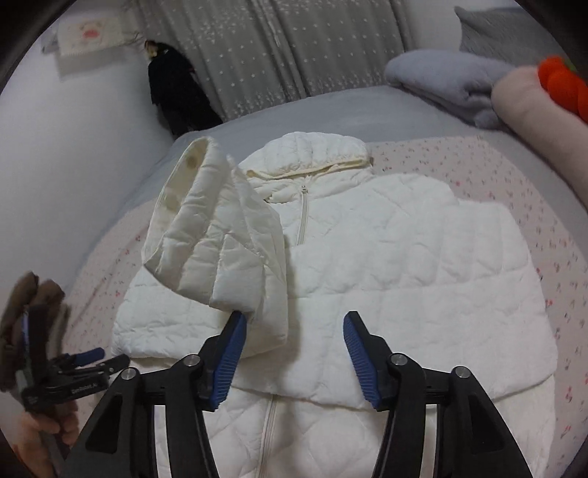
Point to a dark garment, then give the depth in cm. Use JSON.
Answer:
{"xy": [176, 96], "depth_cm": 150.6}

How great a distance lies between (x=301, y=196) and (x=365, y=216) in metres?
0.106

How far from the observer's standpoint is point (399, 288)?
0.584 feet

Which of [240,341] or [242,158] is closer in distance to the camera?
[240,341]

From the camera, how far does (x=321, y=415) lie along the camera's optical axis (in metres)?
0.141

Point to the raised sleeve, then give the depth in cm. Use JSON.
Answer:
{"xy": [217, 235], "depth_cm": 12.1}

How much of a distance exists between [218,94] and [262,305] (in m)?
2.474

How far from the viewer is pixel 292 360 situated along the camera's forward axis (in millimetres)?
164

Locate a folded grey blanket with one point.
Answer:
(441, 81)

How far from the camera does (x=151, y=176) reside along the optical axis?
0.911m

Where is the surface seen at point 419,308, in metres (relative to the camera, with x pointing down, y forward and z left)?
(0.040, 0.161, -0.099)

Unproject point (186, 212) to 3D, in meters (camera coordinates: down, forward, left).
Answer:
(-0.024, 0.108, 0.058)

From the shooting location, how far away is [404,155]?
0.387m

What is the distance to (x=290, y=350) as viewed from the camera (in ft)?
0.558

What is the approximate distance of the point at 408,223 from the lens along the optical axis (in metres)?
0.225

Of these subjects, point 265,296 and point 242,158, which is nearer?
point 265,296

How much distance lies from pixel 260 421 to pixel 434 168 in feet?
1.465

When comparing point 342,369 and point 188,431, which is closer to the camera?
point 188,431

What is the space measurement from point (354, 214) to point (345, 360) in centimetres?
17.3

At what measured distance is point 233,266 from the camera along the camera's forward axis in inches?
4.89

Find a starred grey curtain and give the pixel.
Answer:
(265, 48)
